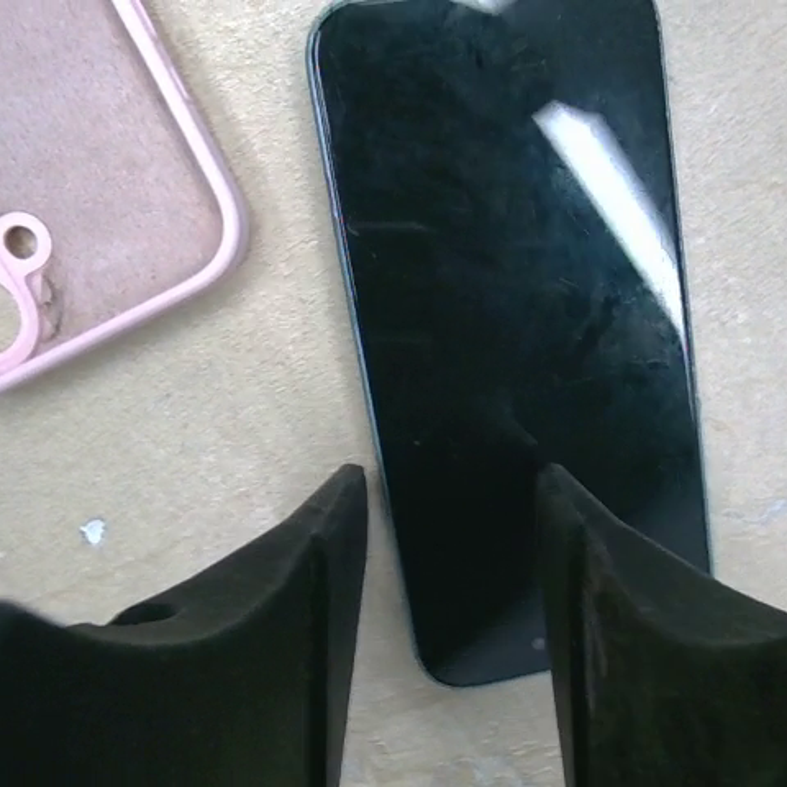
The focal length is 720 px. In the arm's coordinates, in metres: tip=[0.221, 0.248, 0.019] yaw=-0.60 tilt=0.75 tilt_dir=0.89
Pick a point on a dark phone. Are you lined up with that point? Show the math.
Dark phone: at (514, 312)
Spot straight below the gripper: (450, 471)
Offset right in the image ~ 0.013 m
Offset up in the image ~ 0.034 m
Image right, in the arm's axes = (cos(yaw), sin(yaw)) = (cos(-0.60), sin(-0.60)) = (0.825, -0.565)
Image up, in the arm's axes = (-sin(yaw), cos(yaw)) = (0.565, 0.825)
Move = offset right * image right + offset up * image up = 0.013 * (0.825, -0.565) + 0.034 * (0.565, 0.825) = (0.030, 0.021) m
Goal = tip + move = (0.221, 0.248) + (0.030, 0.021) = (0.251, 0.269) m
Distance to move = sqrt(0.030**2 + 0.021**2) = 0.037 m
Lined up (within 0.02 m)? 0.037 >= 0.02, so no
